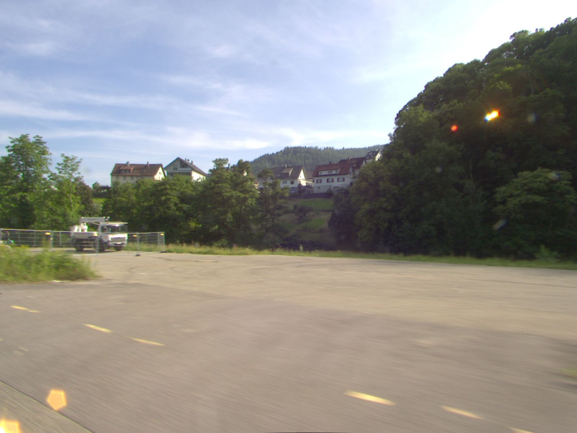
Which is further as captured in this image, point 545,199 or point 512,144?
point 512,144

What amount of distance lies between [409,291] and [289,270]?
30.2 feet

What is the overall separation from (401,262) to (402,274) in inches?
247

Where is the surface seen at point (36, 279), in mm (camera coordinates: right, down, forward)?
(-8046, 1958, 11744)

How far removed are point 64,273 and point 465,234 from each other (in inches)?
2366

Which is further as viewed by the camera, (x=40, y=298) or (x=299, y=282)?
(x=299, y=282)

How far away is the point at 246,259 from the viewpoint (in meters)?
28.1

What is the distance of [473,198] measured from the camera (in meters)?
65.2

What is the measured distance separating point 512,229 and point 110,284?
224ft

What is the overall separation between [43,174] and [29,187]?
2771 mm

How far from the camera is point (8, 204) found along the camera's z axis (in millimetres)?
55595

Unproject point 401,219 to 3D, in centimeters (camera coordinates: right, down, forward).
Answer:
(2253, 61, 6907)

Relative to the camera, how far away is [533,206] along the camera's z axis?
56.8 meters

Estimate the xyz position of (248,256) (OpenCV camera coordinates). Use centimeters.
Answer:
(-344, 332, 3091)

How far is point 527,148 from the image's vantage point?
62115 mm

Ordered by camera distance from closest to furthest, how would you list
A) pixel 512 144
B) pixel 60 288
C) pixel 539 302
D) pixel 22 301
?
pixel 22 301
pixel 539 302
pixel 60 288
pixel 512 144

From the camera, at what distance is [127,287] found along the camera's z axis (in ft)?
35.8

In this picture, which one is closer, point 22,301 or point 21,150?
point 22,301

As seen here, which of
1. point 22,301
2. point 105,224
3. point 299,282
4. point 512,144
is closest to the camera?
point 22,301

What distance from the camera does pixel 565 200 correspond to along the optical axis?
61.3m

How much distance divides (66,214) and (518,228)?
6618cm

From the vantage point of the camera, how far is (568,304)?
368 inches

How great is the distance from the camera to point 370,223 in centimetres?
7016
